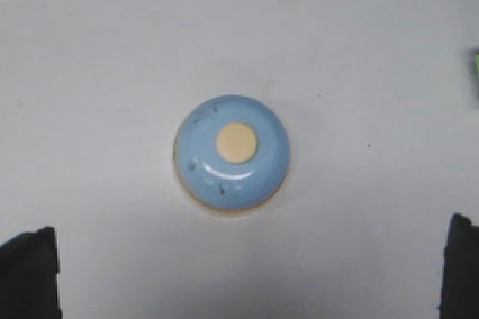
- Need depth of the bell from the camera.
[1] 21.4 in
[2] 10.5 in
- [2] 10.5 in
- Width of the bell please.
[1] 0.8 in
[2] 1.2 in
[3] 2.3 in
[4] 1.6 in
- [3] 2.3 in
